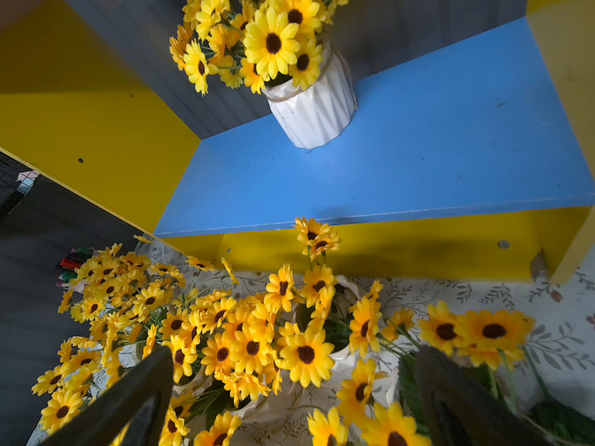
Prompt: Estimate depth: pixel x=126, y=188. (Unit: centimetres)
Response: 38.5 centimetres

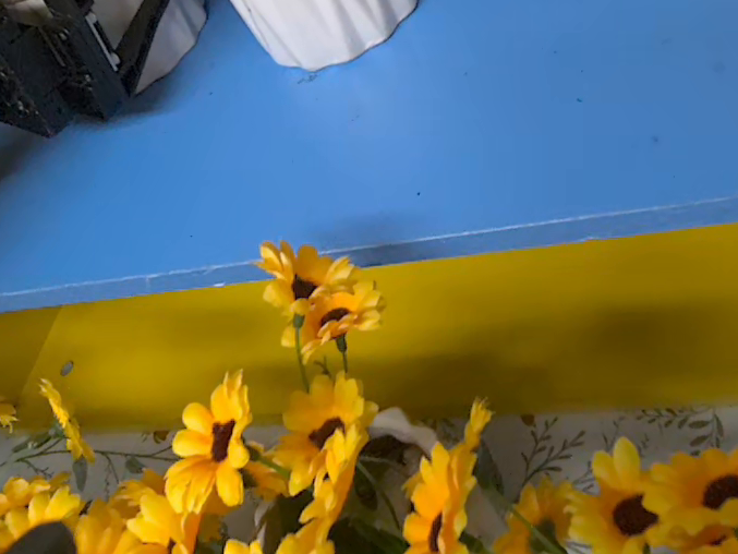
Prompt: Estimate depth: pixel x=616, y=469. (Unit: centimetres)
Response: 21.6 centimetres

